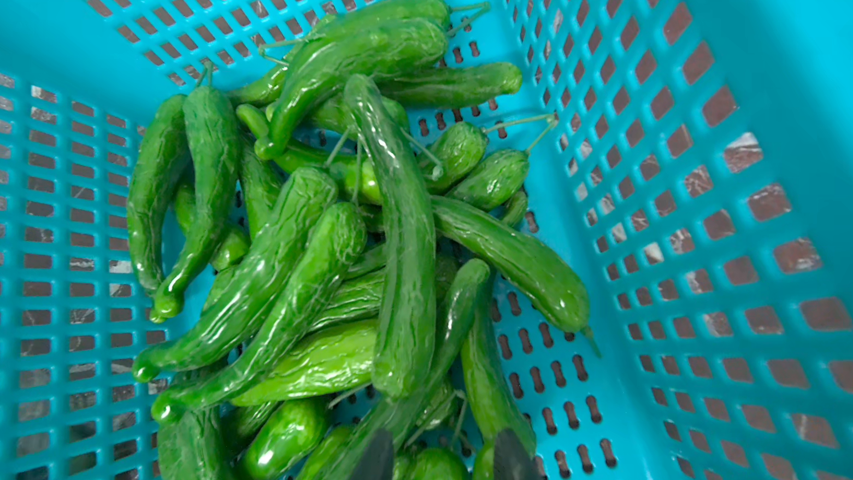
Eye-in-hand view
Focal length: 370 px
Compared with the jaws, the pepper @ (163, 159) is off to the left.
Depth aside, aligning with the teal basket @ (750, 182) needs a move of 6.9 cm right and 6.2 cm up.
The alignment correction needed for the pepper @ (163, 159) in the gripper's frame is 14.6 cm left and 3.7 cm up.
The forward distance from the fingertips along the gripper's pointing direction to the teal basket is 1.7 cm.
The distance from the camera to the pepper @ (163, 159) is 19.2 cm.
